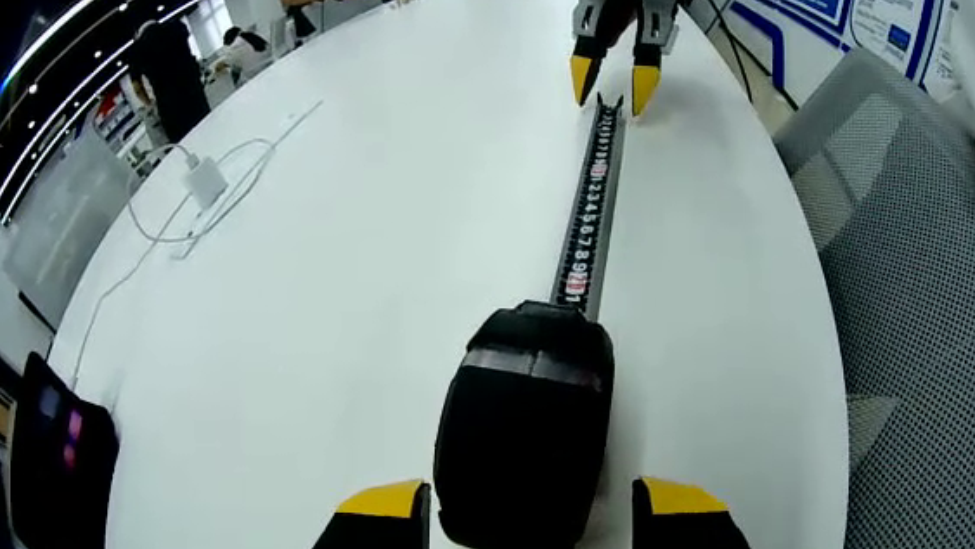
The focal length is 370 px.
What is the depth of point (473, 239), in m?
0.23
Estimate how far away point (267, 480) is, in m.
0.15
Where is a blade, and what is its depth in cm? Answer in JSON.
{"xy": [589, 198], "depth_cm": 23.2}
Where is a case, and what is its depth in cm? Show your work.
Position in the image: (525, 421)
Edges: (443, 414), (606, 446)
Span in pixels = √((606 − 443)² + (446 − 414)²) = 166 px
Real span ≈ 3.9 cm
Depth = focal length × real span ÷ span in pixels = 370 × 3.9 ÷ 166 = 8.7 cm
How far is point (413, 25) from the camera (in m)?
0.62
